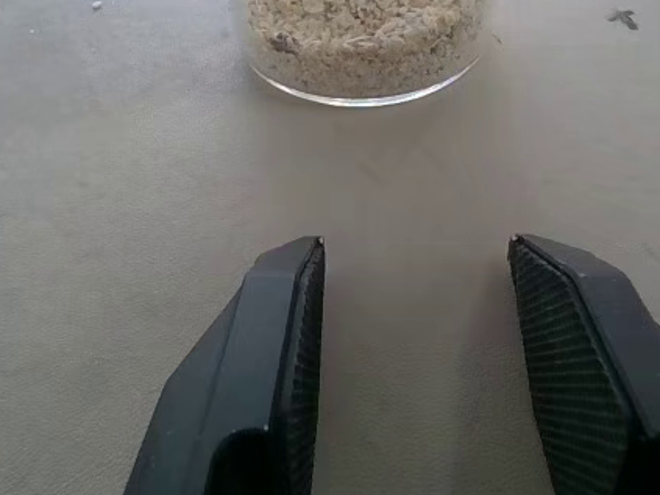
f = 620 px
[request] please estimate depth for the spot at (356, 114)
(Unit: cm)
[reply] 14.2
[request] Guess how far the spot at (643, 309) is from the lens. (Unit: cm)
[reply] 7.2
[request] Can you tell me whether the spot at (659, 241) or the spot at (445, 64) is closer to the camera?
[reply] spot at (659, 241)
[request] Is the spot at (301, 163) at less than 7 cm from the camera? Return a boolean.
[reply] false
[request] Along the viewing direction, how far away is the spot at (358, 146), in cm?
[reply] 13.6
[request] Find the depth of the spot at (63, 289). (Unit: cm)
[reply] 11.9
[request] dist the spot at (643, 309) to the spot at (445, 64), in cm?
[reply] 8.2
